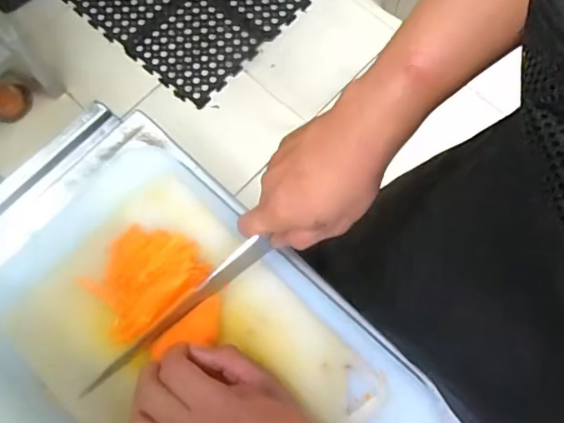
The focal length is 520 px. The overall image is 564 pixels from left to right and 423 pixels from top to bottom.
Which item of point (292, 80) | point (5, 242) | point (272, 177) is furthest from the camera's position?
point (292, 80)

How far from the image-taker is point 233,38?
1609 mm

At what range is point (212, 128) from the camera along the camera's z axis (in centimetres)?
150.7

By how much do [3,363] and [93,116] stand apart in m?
0.264

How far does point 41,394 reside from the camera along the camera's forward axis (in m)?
0.453

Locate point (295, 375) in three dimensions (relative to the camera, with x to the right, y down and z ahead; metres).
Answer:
(0.011, 0.140, 0.444)

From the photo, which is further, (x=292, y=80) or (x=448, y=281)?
(x=292, y=80)

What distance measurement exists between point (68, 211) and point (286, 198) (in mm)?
236

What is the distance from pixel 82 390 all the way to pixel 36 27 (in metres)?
1.429

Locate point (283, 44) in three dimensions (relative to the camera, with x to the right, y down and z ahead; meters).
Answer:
(0.005, -0.504, 1.576)

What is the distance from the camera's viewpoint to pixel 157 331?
44.4cm

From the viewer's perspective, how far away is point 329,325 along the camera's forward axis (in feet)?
1.529

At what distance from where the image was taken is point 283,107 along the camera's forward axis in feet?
4.903

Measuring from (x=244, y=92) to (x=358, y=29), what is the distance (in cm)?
39.5

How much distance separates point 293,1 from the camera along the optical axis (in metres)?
1.636

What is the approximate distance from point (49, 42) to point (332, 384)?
146.2cm

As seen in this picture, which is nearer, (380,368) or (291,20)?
(380,368)

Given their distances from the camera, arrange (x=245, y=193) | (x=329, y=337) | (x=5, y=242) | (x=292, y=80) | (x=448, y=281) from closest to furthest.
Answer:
1. (x=448, y=281)
2. (x=329, y=337)
3. (x=5, y=242)
4. (x=245, y=193)
5. (x=292, y=80)

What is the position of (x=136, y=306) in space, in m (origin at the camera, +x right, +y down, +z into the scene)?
(-0.128, 0.084, 0.455)

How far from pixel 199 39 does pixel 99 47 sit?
1.008 feet

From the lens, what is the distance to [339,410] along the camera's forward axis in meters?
0.440

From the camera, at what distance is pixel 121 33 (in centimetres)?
163.4

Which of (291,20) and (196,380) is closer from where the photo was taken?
(196,380)
